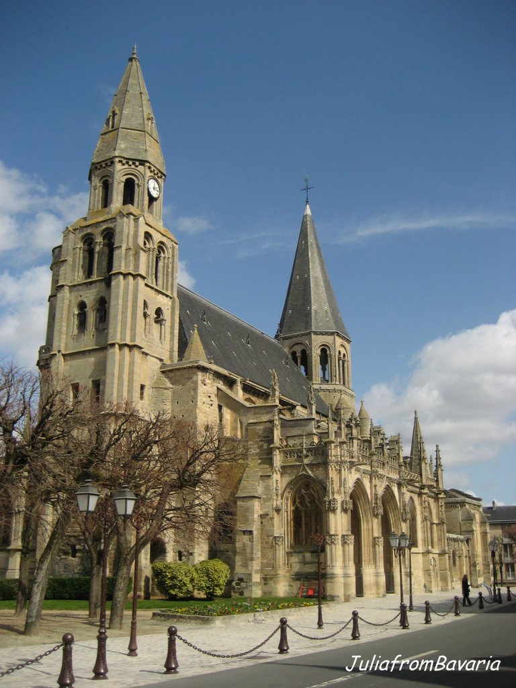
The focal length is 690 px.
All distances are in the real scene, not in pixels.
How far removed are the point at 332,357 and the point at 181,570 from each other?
110 feet

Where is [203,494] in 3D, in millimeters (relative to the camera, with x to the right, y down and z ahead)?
(-2535, 6984, 32031)

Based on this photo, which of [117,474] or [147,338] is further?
[147,338]

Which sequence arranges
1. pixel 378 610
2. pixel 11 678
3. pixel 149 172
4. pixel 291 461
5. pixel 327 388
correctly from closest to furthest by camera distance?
1. pixel 11 678
2. pixel 378 610
3. pixel 291 461
4. pixel 149 172
5. pixel 327 388

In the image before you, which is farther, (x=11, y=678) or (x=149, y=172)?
(x=149, y=172)

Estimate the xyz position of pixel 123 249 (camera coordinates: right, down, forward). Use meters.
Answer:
(-7.49, -5.25, 38.44)

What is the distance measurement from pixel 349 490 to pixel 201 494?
7278 millimetres

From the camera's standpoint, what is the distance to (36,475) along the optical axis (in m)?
18.6

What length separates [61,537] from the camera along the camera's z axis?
63.9ft

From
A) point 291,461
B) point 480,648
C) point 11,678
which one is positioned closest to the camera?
point 11,678

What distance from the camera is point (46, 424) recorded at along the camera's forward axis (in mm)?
19281

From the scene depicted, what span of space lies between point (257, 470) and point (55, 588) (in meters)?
11.1

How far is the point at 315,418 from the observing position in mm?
39406

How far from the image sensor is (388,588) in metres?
40.1

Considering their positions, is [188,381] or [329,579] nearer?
[329,579]

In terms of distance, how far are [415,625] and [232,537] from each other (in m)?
14.8

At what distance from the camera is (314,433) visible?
37062 mm

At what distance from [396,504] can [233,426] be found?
10770 mm

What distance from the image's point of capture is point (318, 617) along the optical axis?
21.2m

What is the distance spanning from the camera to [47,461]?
63.4ft

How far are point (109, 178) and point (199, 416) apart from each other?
51.9 feet

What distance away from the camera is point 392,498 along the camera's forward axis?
4056 centimetres

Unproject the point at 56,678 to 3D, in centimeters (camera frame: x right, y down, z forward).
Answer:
(-360, 596, 1233)
